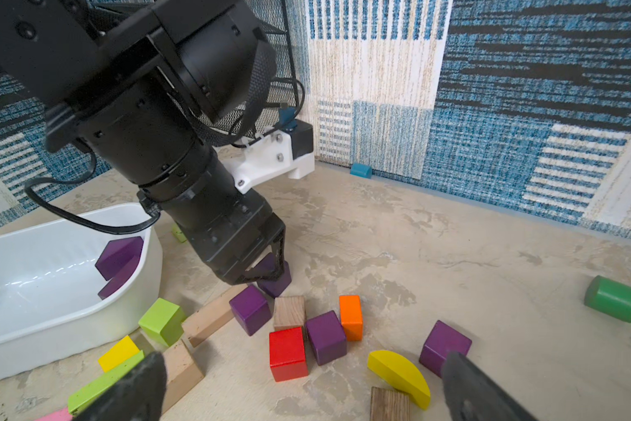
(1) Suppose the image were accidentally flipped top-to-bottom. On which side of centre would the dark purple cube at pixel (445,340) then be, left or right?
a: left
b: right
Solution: b
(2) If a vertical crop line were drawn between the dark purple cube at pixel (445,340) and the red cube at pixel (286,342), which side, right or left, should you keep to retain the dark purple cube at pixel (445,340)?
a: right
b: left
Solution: a
